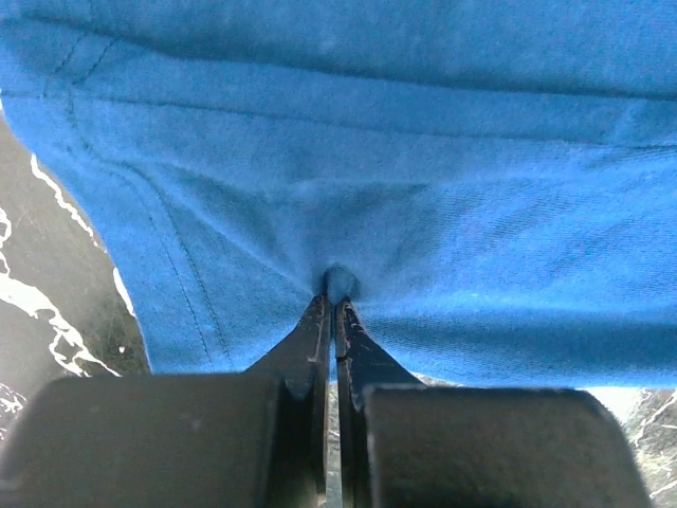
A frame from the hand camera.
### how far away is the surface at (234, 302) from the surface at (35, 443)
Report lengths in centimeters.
about 11 centimeters

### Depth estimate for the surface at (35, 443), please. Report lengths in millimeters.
about 31 millimeters

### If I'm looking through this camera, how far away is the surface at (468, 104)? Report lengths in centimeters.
about 10 centimeters

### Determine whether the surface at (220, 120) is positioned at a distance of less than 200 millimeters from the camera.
yes

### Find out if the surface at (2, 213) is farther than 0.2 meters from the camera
no

